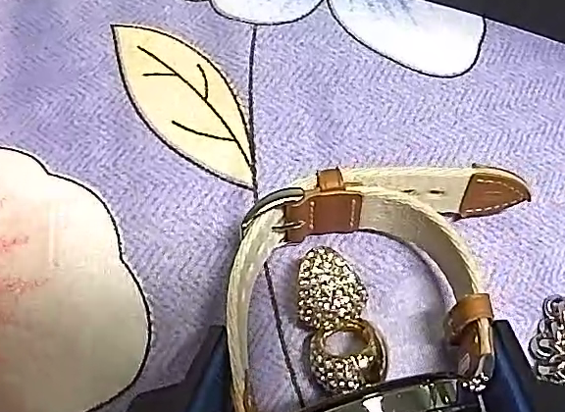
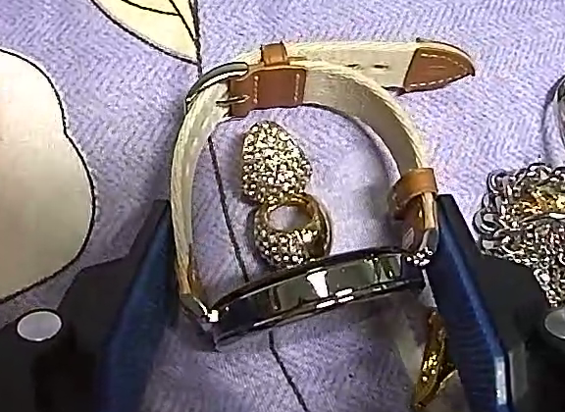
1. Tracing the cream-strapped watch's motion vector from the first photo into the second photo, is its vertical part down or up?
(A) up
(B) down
(A)
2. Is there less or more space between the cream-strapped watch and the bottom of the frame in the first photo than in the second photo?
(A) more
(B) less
(B)
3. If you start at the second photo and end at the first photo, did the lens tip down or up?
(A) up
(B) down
(A)
